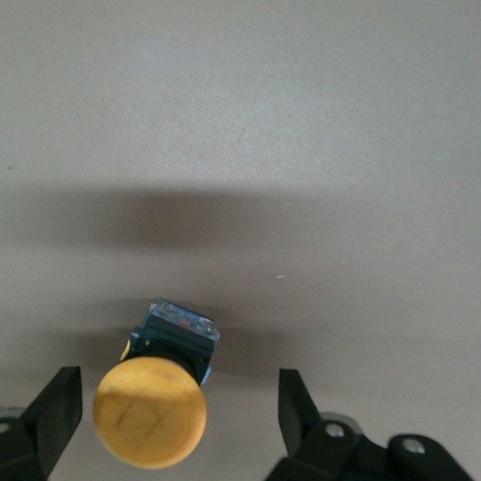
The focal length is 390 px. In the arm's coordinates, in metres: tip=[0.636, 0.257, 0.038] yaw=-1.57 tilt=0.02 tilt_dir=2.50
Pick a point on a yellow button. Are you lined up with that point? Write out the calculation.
Yellow button: at (149, 408)
Spot straight below the gripper: (183, 383)
Gap right in the image ≈ -0.009 m
Gap up in the image ≈ 0.009 m (measured parallel to the ground, though from here the point appears below the landing spot)
Image right, in the arm's axes = (cos(yaw), sin(yaw)) = (cos(-1.57), sin(-1.57)) = (0.001, -1.000)
Image up, in the arm's axes = (-sin(yaw), cos(yaw)) = (1.000, 0.001)
Move = gap right × image right + gap up × image up = -0.009 × (0.001, -1.000) + 0.009 × (1.000, 0.001) = (0.009, 0.009) m
Target = tip + move = (0.636, 0.257) + (0.009, 0.009) = (0.645, 0.266) m
Length of the move = √(0.009² + 0.009²) = 0.013 m
Lined up (within 0.02 m)? 0.013 < 0.02, so yes
